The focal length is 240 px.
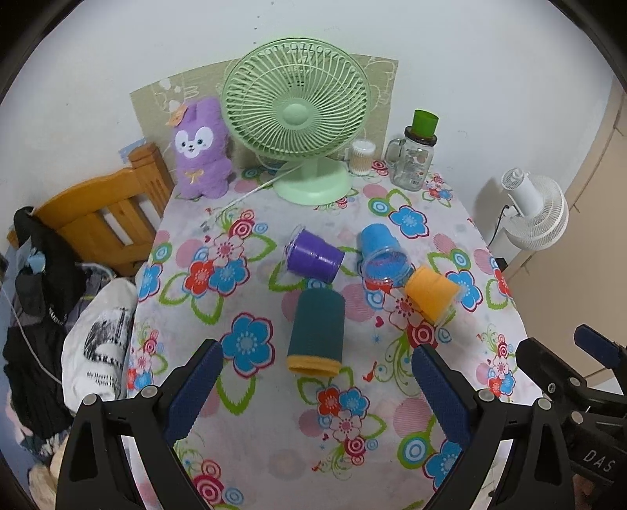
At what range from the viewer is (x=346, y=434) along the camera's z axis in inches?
10.27

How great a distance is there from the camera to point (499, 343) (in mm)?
317

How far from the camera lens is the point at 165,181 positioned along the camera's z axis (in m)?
0.49

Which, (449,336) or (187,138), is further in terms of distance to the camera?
(187,138)

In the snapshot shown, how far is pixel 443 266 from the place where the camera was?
0.40m

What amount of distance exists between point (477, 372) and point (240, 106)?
0.54 meters

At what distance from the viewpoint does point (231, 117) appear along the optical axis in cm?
29.3

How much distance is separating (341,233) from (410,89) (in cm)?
40.7

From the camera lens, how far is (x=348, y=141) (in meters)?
0.35

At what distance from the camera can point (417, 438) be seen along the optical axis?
0.826ft

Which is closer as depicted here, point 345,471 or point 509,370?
point 345,471

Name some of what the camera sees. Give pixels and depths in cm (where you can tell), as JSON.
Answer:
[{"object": "floral-clothed table", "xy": [274, 451], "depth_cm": 24.7}, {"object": "plain white wall", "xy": [118, 59]}, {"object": "wooden chair", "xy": [102, 212]}]

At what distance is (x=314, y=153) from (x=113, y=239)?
2.441 ft

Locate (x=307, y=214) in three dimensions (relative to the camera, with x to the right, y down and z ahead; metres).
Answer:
(-0.016, -0.115, 0.464)

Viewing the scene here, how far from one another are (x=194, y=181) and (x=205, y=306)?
0.916 feet

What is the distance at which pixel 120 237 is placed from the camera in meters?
0.63

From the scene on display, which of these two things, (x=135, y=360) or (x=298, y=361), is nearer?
(x=298, y=361)

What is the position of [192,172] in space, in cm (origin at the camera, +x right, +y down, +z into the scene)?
(-26.1, -21.5, 43.0)
